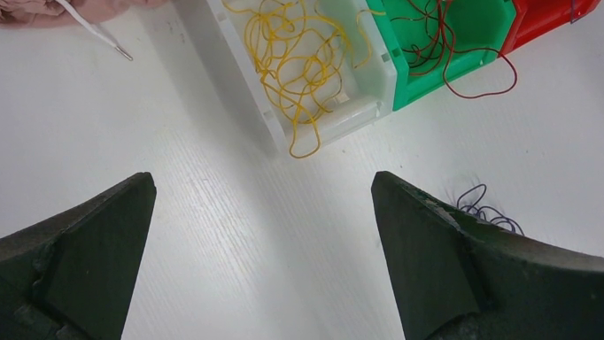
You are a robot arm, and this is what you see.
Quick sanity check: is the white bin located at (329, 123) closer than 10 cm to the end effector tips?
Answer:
No
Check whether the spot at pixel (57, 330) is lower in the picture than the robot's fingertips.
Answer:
Yes
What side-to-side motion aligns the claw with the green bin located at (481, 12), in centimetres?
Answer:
Right: 20.4 cm
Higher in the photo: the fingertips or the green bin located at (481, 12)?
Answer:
The green bin located at (481, 12)
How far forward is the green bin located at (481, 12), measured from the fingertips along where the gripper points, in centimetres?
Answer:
22.9 cm
